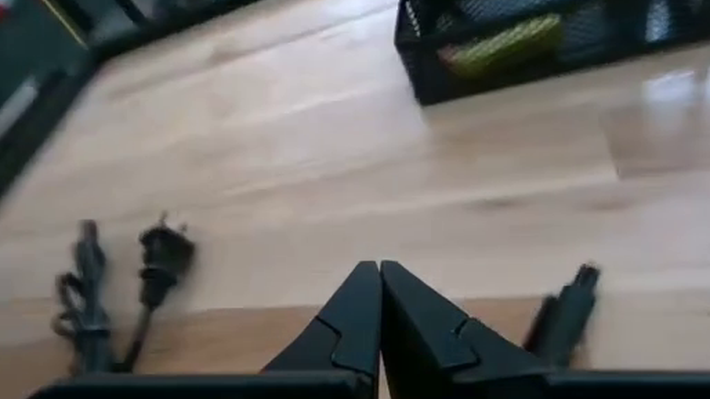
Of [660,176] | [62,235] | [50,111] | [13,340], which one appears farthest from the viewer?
[50,111]

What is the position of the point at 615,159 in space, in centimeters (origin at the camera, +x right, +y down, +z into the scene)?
(9.9, -1.5, 17.5)

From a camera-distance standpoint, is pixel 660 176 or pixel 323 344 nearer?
pixel 323 344

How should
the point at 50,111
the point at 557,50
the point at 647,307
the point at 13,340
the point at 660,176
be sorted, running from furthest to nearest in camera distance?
the point at 50,111 > the point at 13,340 > the point at 557,50 > the point at 660,176 > the point at 647,307

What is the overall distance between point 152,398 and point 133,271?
9.60 inches

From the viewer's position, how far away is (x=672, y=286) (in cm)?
14.0

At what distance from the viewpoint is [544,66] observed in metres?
0.21

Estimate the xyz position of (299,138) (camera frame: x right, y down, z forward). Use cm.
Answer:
(-3.3, -3.6, 26.5)

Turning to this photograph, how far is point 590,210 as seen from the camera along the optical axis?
16.5cm

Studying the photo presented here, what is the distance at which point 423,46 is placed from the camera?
21.2cm

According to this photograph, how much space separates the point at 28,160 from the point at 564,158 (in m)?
0.46

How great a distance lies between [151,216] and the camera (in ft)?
0.91

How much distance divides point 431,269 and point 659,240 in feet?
0.25

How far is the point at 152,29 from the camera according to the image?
476mm

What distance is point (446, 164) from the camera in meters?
0.21

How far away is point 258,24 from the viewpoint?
0.39 metres

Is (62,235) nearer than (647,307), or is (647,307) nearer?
(647,307)

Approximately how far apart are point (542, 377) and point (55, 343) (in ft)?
0.91

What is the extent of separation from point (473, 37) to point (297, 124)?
0.12 meters

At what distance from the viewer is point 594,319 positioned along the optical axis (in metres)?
0.14

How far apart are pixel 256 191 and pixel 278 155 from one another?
0.03 meters

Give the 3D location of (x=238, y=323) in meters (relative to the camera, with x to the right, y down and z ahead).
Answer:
(-0.052, 0.055, 0.198)
